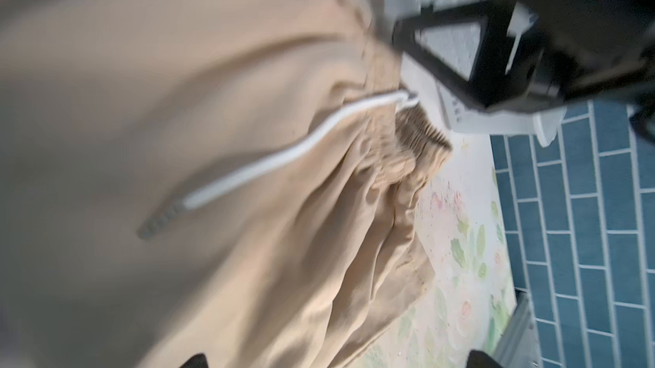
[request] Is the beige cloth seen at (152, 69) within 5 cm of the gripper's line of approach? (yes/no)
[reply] No
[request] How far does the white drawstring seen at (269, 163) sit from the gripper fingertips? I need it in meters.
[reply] Close to 0.103 m.
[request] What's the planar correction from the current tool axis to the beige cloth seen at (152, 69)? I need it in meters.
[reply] The in-plane displacement from the gripper axis to the beige cloth seen at (152, 69) amounts to 0.087 m left and 0.088 m up.
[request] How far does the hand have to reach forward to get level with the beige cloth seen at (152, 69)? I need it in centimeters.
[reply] The beige cloth seen at (152, 69) is 8.2 cm ahead.
